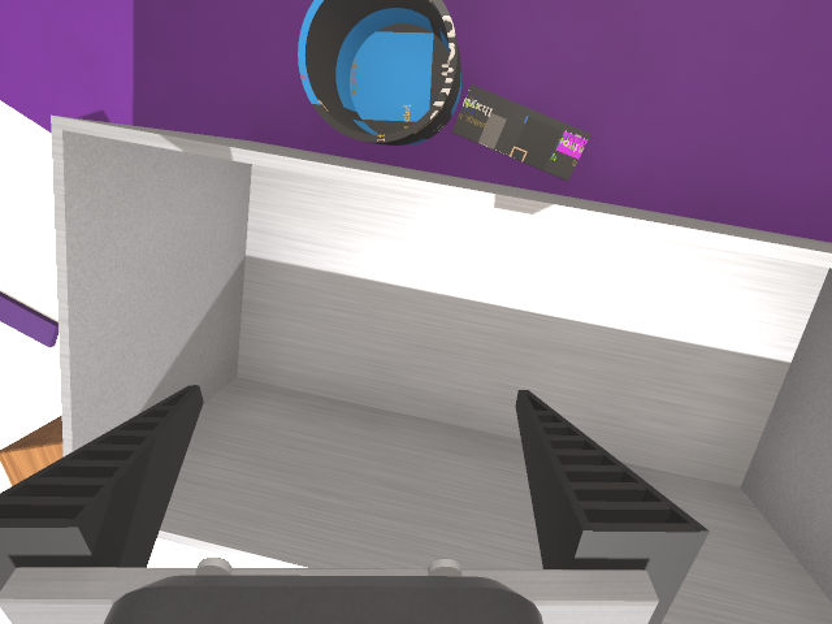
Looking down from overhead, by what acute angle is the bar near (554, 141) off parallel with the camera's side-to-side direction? 22 deg
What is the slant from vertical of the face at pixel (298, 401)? 0 deg
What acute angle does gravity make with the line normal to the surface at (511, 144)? 0 deg
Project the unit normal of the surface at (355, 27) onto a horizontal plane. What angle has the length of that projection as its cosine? 2 deg
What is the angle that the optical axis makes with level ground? 73 deg
